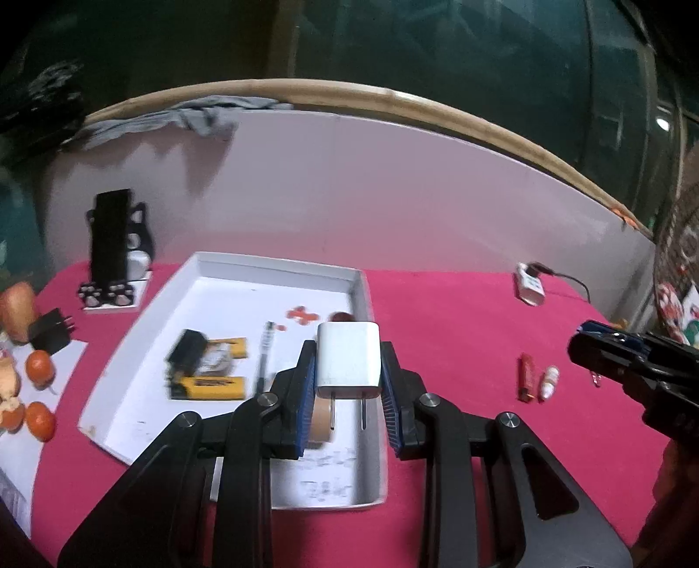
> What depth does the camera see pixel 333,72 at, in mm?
Roughly 426 mm.
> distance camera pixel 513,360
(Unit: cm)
30.5 cm or so.
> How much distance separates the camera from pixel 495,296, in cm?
It's 44.0 cm away.
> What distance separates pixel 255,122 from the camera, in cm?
Approximately 30.5 cm.
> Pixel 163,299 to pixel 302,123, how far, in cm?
29.4 cm or so.
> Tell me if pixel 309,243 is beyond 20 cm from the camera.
yes
